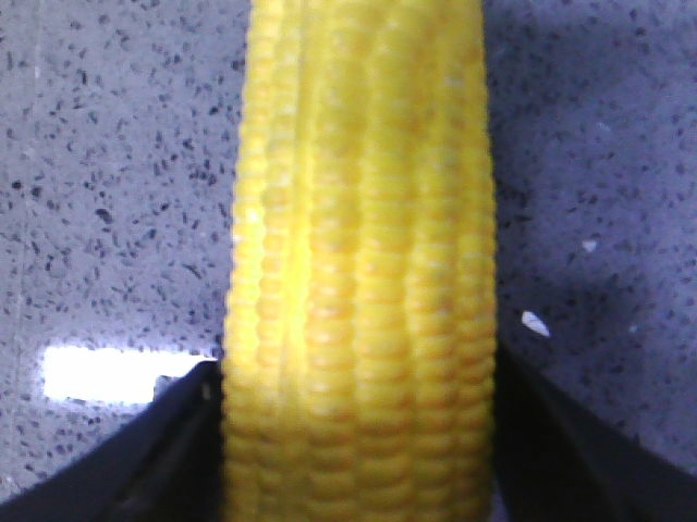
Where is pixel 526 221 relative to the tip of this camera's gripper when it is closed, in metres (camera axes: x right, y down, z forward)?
(0.041, -0.038, 0.013)

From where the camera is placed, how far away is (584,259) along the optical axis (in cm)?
12.9

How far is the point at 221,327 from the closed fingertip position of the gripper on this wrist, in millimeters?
38

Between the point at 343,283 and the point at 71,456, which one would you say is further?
the point at 71,456

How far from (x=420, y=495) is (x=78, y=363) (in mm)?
90

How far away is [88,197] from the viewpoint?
0.131 metres

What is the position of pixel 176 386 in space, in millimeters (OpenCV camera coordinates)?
(-31, 25, 99)

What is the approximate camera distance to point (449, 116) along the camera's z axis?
88 mm

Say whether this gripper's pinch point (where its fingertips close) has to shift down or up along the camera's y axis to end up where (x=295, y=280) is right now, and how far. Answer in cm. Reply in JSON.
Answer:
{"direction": "up", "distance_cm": 2.7}

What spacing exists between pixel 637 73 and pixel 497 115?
0.035m

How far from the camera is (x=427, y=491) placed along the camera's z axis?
8.6 centimetres

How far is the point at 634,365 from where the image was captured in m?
0.129

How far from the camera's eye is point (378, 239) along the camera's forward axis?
85 millimetres

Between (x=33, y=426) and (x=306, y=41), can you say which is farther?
(x=33, y=426)

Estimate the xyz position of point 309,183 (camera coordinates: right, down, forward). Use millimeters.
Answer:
(-6, -10, 86)

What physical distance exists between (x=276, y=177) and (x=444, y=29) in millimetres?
37

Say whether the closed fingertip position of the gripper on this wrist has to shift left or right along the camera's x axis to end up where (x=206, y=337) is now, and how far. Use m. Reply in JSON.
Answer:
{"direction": "left", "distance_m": 0.037}

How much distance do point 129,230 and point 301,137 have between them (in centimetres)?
6.4

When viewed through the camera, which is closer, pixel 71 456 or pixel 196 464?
pixel 196 464

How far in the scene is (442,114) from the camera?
0.288 ft

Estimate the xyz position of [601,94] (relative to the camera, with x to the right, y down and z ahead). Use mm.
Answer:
(61, -37, 129)

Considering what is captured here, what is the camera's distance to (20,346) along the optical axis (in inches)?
5.18

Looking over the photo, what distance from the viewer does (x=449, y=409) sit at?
0.087m

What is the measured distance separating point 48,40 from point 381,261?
0.105 m
